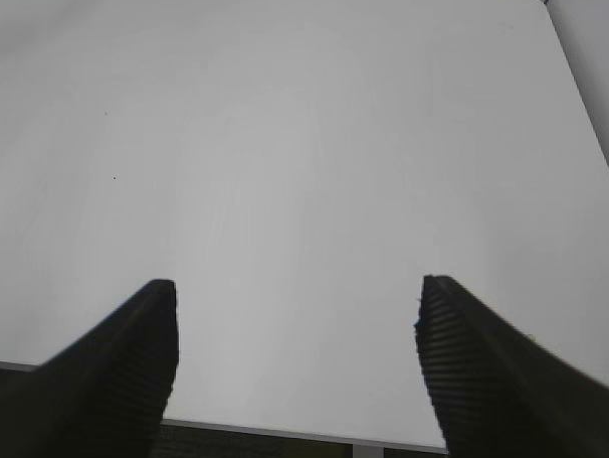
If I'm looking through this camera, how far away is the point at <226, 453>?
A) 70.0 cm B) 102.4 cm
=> B)
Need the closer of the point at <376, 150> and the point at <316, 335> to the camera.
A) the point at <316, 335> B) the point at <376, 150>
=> A)
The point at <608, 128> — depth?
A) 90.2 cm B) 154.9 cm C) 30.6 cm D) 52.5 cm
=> D)
